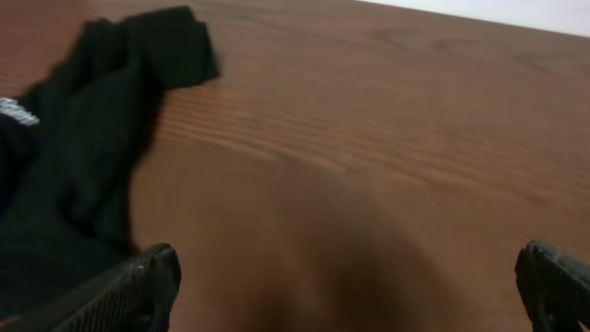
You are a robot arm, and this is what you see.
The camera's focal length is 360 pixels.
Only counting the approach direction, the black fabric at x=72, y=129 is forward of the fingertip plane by 16.3 cm.
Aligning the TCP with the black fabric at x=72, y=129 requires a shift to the left.
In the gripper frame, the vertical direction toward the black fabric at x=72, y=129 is down.
